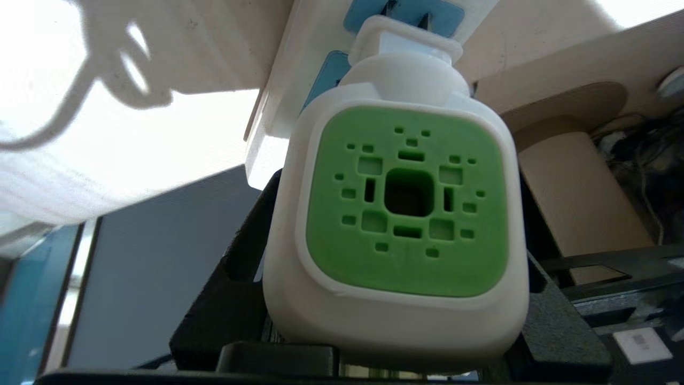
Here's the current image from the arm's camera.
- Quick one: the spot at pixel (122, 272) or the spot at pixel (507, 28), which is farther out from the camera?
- the spot at pixel (122, 272)
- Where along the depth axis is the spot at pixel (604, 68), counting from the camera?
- about 91.3 cm
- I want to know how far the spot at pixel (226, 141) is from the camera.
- about 19.2 cm
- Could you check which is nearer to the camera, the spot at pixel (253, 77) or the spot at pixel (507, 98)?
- the spot at pixel (253, 77)
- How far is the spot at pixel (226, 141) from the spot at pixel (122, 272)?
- about 108.0 cm
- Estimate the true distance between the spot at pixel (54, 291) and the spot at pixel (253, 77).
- about 131.3 cm
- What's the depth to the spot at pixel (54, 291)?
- about 107.3 cm
